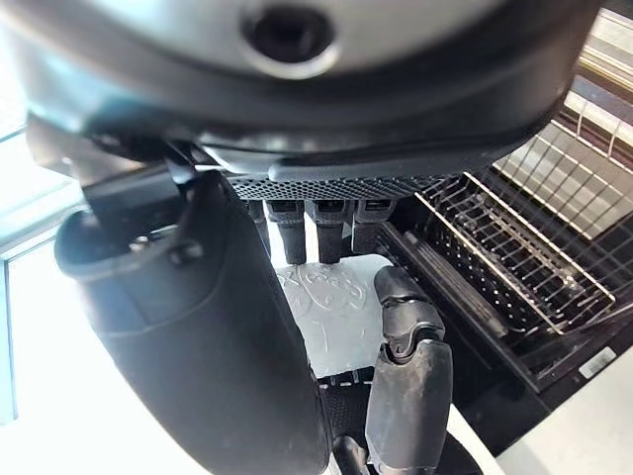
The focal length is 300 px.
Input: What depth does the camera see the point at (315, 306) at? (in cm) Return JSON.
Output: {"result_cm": 12.7}
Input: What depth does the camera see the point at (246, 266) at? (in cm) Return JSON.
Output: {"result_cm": 6.5}
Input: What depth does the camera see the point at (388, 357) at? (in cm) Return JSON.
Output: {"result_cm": 10.9}
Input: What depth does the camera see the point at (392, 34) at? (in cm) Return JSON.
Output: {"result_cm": 3.9}
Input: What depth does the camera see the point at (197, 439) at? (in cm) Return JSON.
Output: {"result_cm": 6.7}
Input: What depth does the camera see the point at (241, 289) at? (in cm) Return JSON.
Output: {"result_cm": 6.3}
